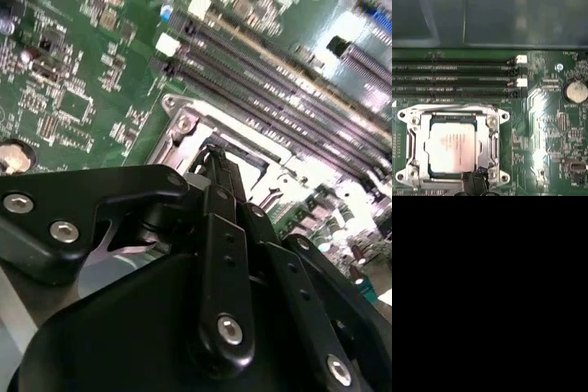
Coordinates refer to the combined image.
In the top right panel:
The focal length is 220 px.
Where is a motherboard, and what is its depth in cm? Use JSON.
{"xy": [554, 125], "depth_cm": 20.4}
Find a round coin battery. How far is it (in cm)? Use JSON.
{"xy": [575, 91], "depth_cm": 20.1}
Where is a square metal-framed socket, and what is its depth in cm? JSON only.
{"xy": [412, 141], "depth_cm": 19.9}
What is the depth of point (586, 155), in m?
0.202
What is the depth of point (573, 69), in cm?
20.9
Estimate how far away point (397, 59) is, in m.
0.209
